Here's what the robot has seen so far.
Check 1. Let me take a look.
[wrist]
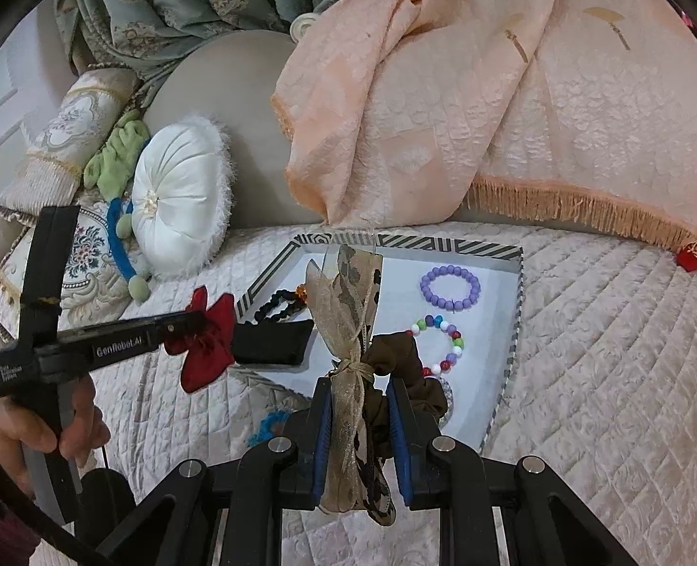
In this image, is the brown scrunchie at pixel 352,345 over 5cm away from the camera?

yes

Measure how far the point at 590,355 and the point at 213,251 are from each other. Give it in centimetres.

64.4cm

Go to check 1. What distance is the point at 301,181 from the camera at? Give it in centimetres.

47.5cm

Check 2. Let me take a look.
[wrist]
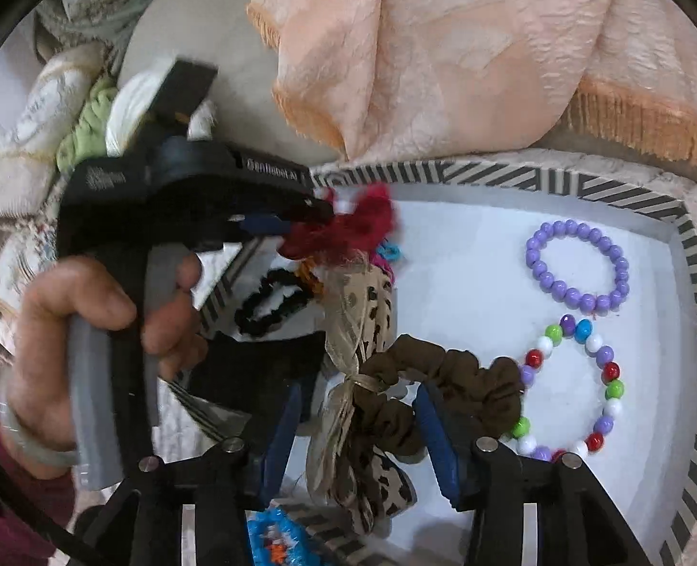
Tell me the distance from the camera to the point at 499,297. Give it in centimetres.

15.3cm

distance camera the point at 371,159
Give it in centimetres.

32.5cm

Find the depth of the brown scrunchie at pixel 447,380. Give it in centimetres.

11.9cm

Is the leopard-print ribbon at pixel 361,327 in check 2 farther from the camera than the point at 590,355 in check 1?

no

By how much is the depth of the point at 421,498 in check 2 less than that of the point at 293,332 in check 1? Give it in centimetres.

20.8cm

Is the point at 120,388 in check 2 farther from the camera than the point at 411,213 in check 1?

no

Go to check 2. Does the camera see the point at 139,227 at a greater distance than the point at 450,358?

no

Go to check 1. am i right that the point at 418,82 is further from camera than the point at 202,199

no

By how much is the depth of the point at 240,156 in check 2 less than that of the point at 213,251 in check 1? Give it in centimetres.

46.0cm

